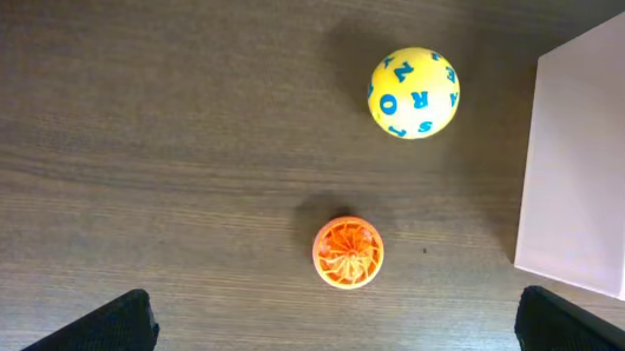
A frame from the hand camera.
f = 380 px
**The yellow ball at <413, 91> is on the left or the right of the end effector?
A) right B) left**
A) right

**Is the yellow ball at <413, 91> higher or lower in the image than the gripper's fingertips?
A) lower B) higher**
B) higher

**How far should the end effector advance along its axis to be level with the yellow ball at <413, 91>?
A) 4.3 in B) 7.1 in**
B) 7.1 in

